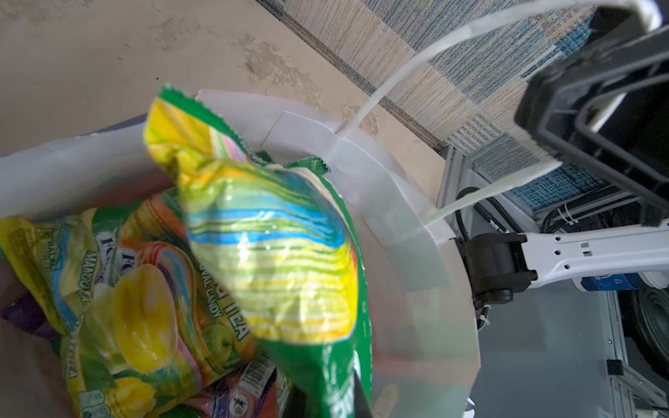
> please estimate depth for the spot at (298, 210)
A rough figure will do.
Estimated at 7 cm.
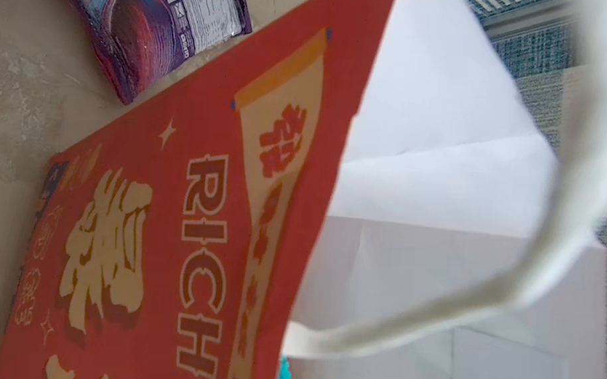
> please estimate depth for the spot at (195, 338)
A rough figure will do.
Estimated at 10 cm.
